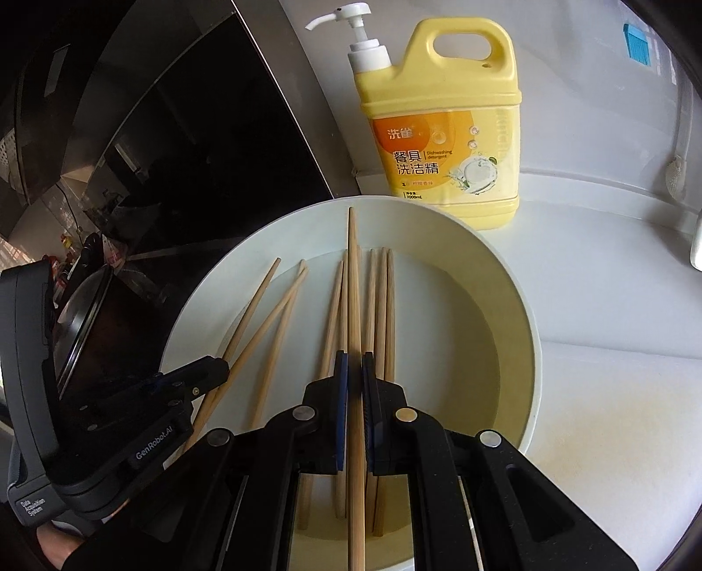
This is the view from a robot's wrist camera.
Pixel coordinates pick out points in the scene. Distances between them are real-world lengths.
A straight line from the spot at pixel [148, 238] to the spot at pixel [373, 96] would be 67.5 centimeters long.
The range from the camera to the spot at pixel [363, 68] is 15.7 centimeters.
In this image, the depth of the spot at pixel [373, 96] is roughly 16.9 centimeters.
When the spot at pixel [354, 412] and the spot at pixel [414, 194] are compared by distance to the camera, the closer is the spot at pixel [354, 412].
